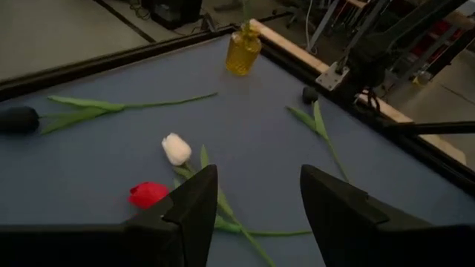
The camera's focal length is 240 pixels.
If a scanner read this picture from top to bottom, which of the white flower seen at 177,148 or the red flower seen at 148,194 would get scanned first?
the white flower

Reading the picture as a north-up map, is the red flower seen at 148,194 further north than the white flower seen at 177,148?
no

